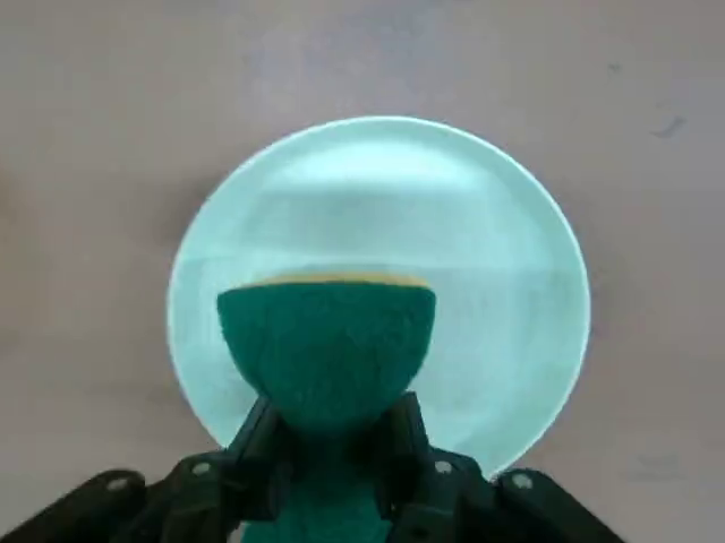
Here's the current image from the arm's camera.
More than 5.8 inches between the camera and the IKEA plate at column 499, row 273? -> yes
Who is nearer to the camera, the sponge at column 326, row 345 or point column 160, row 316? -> Closer: the sponge at column 326, row 345
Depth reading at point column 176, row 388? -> 8.5 inches, roughly.
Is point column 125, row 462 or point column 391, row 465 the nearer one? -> I'd say point column 391, row 465.
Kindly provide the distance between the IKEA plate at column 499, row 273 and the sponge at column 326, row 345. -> My estimate is 4.5 inches.
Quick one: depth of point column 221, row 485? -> Maybe 3.8 inches.
